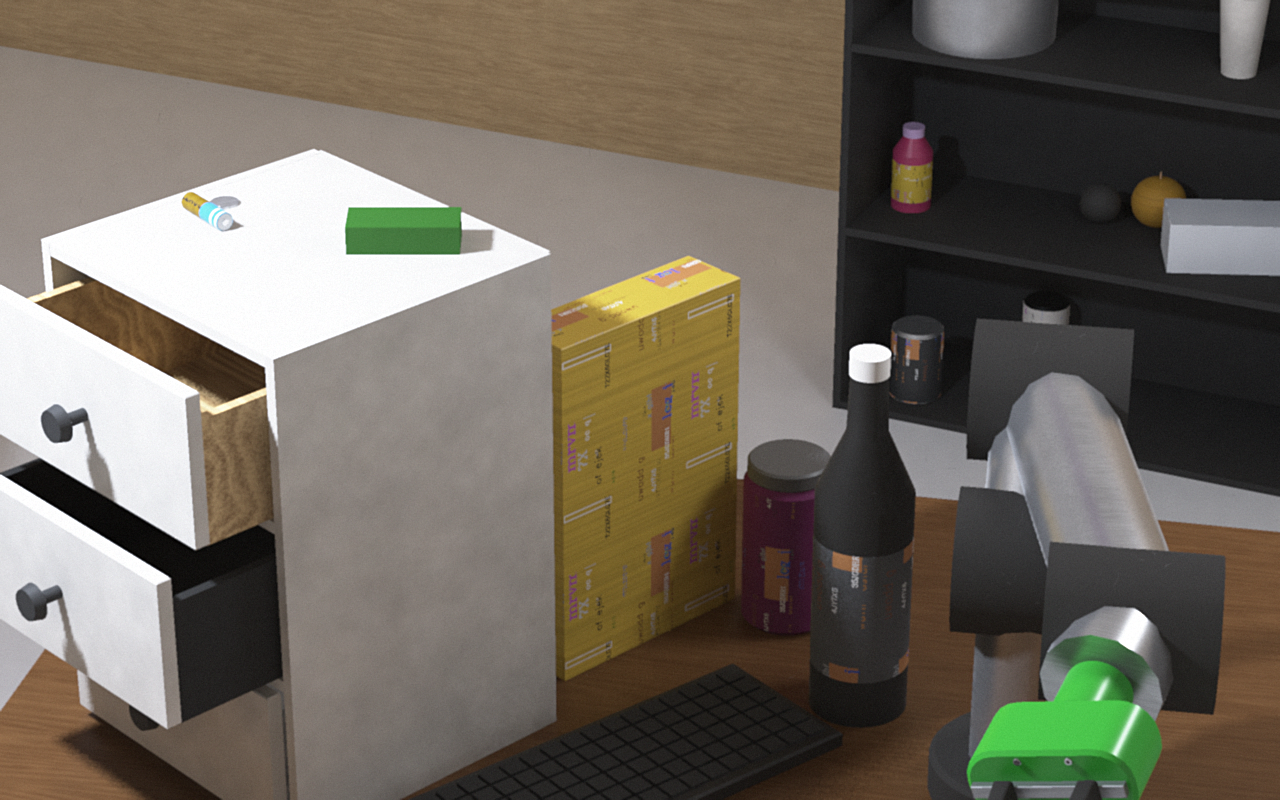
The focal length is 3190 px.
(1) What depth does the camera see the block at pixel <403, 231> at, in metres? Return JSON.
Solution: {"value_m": 2.27}
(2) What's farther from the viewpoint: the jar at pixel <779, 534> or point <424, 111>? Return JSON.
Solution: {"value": "point <424, 111>"}
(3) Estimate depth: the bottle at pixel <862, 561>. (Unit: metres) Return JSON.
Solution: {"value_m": 2.38}
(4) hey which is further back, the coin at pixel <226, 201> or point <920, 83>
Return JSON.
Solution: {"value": "point <920, 83>"}
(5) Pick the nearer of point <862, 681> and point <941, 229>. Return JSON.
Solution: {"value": "point <862, 681>"}
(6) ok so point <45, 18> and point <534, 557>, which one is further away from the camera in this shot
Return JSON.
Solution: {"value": "point <45, 18>"}
